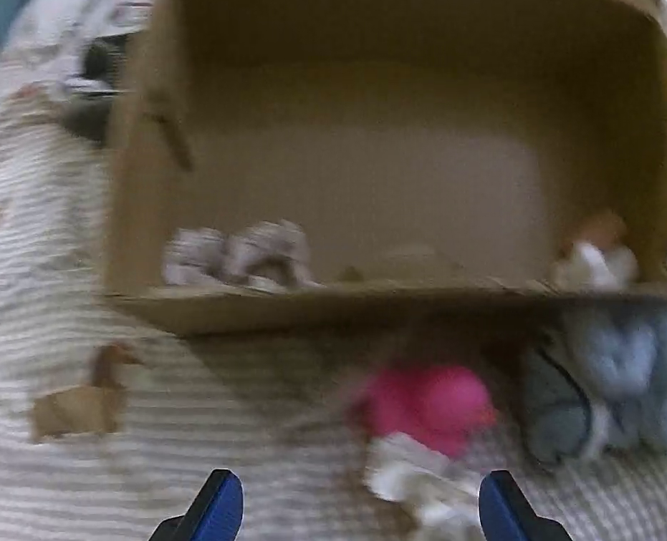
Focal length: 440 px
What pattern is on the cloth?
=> Thin stripes or small checks
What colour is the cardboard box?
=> Brown
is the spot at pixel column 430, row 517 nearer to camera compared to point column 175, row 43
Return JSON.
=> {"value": true}
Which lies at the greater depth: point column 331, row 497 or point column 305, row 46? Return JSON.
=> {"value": "point column 305, row 46"}
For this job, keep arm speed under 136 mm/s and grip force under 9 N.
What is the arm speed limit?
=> The arm speed must stay under 136 mm/s.
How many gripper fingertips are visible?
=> Two
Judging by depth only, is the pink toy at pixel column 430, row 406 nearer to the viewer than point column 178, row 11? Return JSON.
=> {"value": true}
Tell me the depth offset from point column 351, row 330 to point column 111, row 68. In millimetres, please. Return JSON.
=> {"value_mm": 93}
